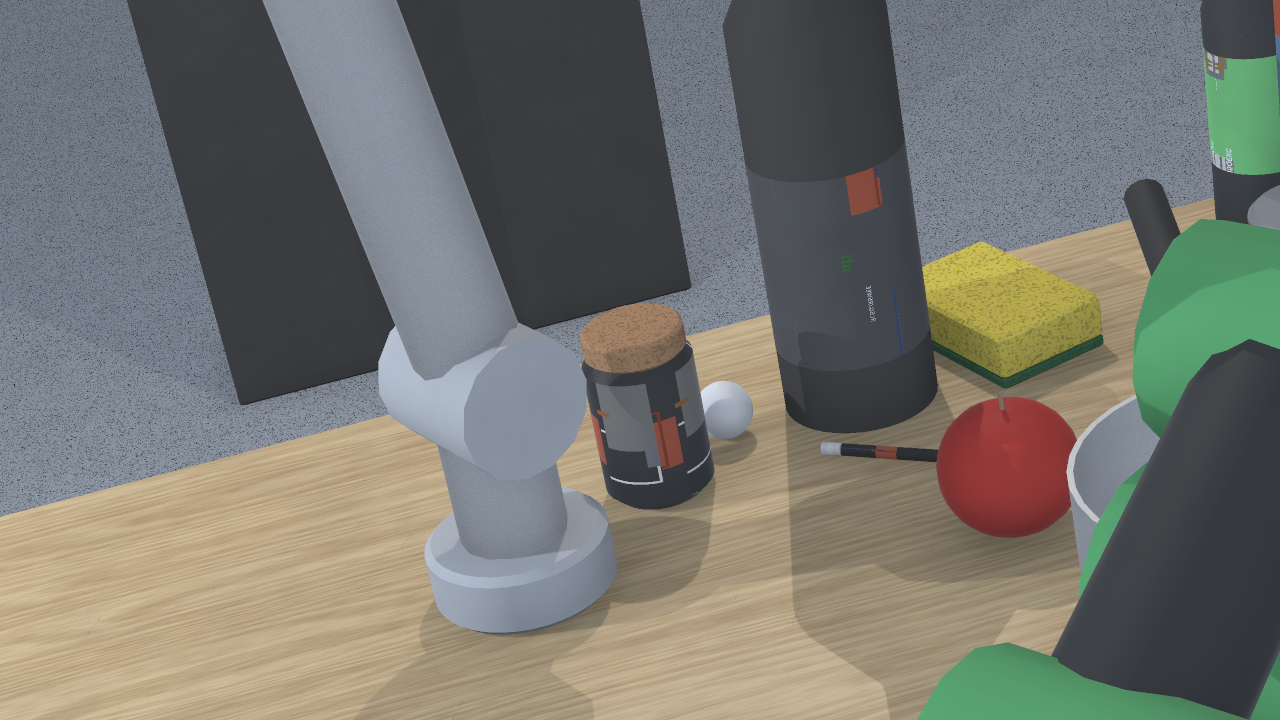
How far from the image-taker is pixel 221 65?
113.21 inches

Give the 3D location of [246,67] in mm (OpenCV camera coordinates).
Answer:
(-450, -335, 2883)

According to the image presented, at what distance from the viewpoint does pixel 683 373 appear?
1340mm

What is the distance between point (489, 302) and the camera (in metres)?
1.224

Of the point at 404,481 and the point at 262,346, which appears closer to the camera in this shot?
the point at 404,481

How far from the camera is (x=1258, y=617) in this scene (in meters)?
0.788

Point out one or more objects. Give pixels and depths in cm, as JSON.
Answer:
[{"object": "jar", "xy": [646, 406], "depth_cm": 133.5}]

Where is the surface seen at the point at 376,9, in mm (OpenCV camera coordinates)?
(-119, -159, 1140)

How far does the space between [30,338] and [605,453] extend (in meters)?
2.137

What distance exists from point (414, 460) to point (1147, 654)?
0.755 metres

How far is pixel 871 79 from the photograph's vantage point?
1322 mm

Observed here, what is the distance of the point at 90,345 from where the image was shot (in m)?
3.294

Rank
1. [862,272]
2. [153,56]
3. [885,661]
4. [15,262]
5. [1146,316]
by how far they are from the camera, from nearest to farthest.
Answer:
[1146,316] < [885,661] < [862,272] < [153,56] < [15,262]

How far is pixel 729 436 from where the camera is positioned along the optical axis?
1.415 m

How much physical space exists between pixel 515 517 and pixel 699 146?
2295mm

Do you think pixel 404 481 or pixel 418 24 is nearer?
pixel 404 481

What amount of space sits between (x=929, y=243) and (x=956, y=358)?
1691mm

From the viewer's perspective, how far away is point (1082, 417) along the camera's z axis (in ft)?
4.526
